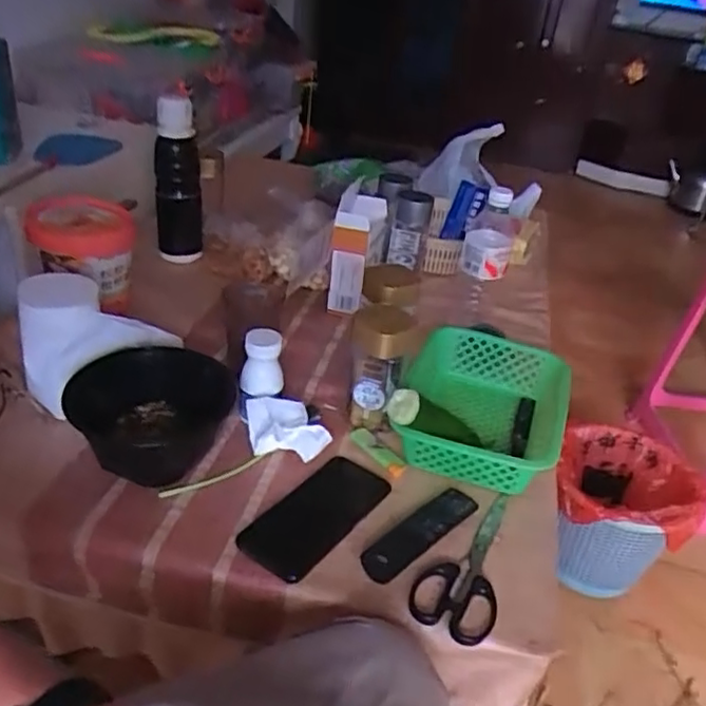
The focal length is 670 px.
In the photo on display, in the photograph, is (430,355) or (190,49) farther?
(190,49)

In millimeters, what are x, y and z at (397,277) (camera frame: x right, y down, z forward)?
(54, -93, 816)

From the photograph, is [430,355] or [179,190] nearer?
[430,355]

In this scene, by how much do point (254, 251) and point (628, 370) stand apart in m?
1.038

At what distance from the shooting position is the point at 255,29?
1.899 meters

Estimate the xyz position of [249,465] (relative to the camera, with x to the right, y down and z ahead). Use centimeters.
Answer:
(-11.0, 12.1, 71.6)

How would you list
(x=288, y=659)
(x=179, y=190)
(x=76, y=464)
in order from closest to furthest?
(x=288, y=659)
(x=76, y=464)
(x=179, y=190)

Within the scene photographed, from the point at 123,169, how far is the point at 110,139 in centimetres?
6.1

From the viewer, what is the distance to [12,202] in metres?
0.994

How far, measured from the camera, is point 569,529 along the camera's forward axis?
1.055 meters

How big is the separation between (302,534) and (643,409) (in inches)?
43.36

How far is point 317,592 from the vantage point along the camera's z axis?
592mm

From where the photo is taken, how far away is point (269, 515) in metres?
0.654

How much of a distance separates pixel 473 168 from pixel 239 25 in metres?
0.978

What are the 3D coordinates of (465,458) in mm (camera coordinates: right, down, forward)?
(117, 109, 688)

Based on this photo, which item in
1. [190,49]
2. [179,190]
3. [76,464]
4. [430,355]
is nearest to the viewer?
[76,464]

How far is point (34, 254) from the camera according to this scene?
3.306 feet

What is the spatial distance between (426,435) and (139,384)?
322 mm

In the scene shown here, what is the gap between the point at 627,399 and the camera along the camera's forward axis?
1.658 m

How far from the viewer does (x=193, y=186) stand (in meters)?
1.058

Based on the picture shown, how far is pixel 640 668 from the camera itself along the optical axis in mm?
1043

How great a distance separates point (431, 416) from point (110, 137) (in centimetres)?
86.7

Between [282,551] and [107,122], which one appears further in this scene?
[107,122]
